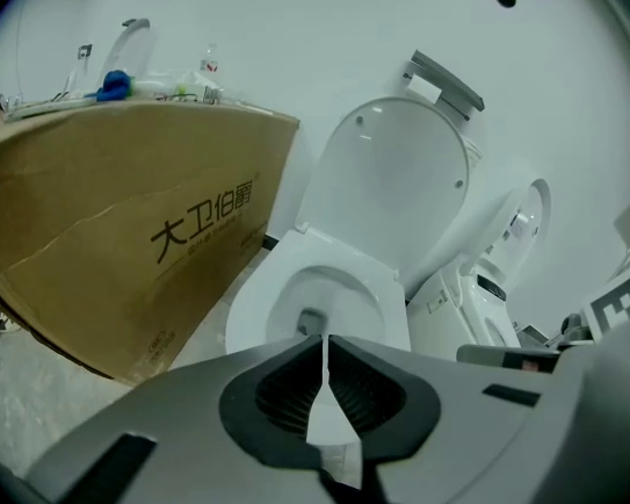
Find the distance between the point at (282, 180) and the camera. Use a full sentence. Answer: In this image, the depth of the point at (282, 180) is roughly 72.9cm.
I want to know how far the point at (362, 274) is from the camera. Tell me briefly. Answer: The depth of the point at (362, 274) is 42.7cm.
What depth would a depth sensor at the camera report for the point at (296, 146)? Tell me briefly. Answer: The point at (296, 146) appears at a camera distance of 63.5cm.
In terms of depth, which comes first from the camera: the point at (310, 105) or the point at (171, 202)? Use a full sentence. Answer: Between the point at (310, 105) and the point at (171, 202), the one that comes first in depth is the point at (171, 202).
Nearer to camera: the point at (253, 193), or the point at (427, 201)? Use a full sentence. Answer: Of the point at (253, 193) and the point at (427, 201), the camera is closer to the point at (427, 201).
